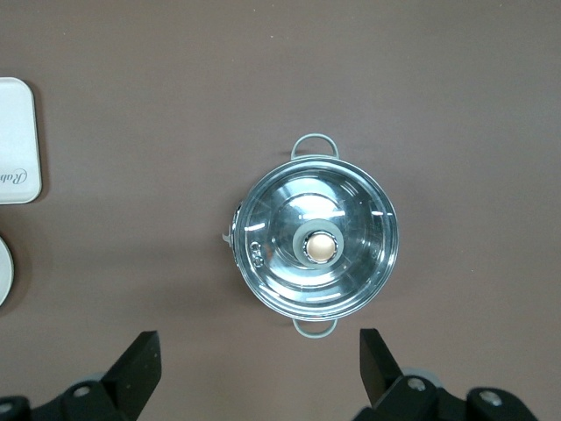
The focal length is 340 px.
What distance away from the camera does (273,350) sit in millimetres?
640

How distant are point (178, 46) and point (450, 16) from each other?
488 mm

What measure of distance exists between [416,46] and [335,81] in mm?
159

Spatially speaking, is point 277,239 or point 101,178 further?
point 101,178

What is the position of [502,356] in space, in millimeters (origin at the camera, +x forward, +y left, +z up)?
(646, -423, -278)

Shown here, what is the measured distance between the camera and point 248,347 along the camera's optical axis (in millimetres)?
638

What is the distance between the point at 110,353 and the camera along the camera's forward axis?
635 mm

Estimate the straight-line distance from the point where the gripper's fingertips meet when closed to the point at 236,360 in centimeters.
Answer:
53.0

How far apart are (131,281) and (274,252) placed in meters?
0.28

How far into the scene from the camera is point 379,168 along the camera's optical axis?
61.8 centimetres

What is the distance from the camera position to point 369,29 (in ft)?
1.97

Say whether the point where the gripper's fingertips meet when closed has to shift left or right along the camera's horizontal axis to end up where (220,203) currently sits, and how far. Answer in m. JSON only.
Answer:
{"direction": "left", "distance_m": 0.103}

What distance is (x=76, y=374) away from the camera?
2.088ft

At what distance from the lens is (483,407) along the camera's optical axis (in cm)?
9.2

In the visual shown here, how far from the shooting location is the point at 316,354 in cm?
64.1

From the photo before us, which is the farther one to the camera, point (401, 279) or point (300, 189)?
point (401, 279)

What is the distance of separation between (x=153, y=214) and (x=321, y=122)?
0.35 meters

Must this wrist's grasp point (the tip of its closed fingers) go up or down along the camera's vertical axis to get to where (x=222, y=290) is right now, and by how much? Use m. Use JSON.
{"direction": "down", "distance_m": 0.087}

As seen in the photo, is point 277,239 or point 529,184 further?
point 529,184

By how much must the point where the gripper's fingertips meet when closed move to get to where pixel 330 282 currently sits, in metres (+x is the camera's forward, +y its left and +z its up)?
(0.386, -0.087, -0.055)

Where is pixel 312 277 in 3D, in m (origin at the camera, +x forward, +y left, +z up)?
(0.556, -0.049, -0.107)

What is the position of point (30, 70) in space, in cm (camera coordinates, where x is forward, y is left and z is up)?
(59.6, 44.8, 25.1)

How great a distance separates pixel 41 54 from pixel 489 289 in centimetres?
92.3

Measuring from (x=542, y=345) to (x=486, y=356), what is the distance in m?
0.11

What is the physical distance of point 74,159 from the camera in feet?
2.00
